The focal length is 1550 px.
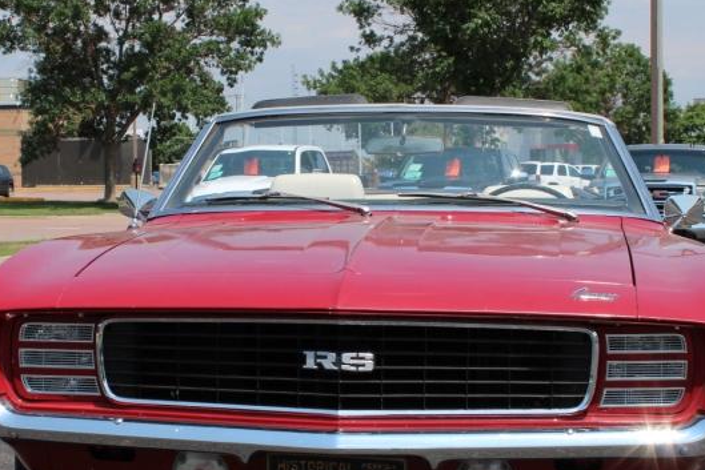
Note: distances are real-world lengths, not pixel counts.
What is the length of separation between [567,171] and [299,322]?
201cm

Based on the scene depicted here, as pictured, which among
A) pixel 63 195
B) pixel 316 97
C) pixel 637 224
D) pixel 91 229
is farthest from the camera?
pixel 63 195

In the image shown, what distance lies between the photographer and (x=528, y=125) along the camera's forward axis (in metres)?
5.76

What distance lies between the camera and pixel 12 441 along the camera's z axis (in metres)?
4.12

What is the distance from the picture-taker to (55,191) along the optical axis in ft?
247

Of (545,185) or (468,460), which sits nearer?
(468,460)

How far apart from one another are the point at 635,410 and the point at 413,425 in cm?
56

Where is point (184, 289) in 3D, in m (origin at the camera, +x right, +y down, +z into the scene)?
(-0.44, 0.14, 4.01)

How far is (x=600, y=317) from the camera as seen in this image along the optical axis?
383 centimetres

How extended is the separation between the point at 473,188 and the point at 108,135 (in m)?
50.6

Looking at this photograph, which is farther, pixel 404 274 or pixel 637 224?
pixel 637 224

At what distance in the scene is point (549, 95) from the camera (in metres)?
47.2

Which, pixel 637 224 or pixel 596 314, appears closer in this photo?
pixel 596 314

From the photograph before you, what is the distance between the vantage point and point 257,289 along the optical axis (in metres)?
3.95

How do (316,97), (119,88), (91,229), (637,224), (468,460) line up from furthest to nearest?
(119,88) > (91,229) > (316,97) > (637,224) > (468,460)

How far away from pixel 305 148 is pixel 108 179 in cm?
5005

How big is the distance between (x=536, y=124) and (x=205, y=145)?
1251 millimetres

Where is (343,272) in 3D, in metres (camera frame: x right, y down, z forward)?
(-0.02, 0.10, 4.01)

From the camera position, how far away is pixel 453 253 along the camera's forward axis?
424 centimetres

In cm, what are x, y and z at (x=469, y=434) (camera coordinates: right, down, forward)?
(29, 50, 383)

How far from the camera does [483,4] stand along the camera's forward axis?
32.5 meters

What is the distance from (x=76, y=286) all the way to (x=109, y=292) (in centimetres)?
11

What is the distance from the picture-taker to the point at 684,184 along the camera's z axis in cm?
2129
